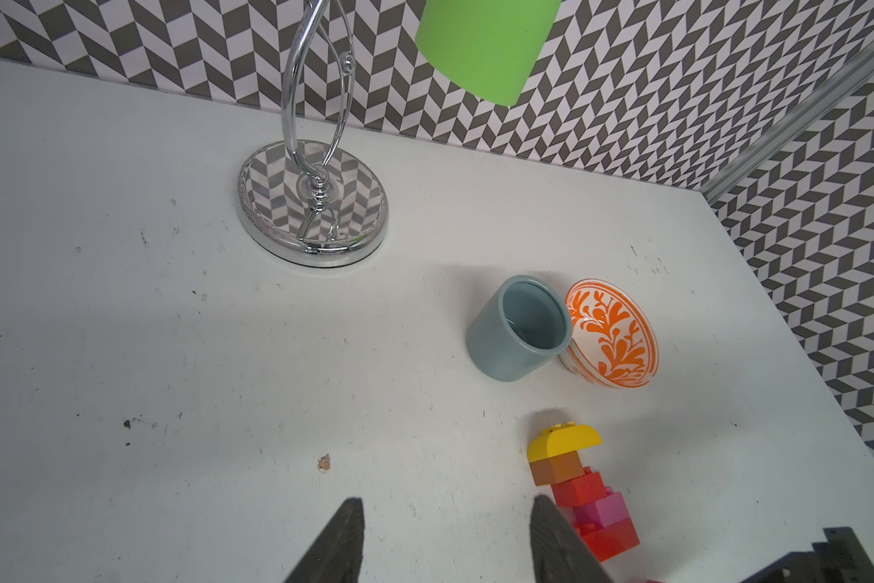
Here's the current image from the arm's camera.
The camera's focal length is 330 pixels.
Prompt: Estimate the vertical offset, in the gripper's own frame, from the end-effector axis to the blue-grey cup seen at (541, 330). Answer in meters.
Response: The TCP, moving up or down in gripper coordinates to center on the blue-grey cup seen at (541, 330), needs to go 0.068 meters down.

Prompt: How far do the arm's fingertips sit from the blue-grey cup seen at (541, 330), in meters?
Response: The distance separating the blue-grey cup seen at (541, 330) from the fingertips is 0.255 meters.

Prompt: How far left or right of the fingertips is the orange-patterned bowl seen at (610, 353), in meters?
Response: For the fingers to line up with the orange-patterned bowl seen at (610, 353), the hand should shift 0.204 meters to the right.

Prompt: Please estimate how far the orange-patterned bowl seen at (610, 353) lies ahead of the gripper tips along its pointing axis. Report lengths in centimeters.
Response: Looking down the gripper's axis, the fingertips are behind the orange-patterned bowl seen at (610, 353) by 25.9 centimeters.

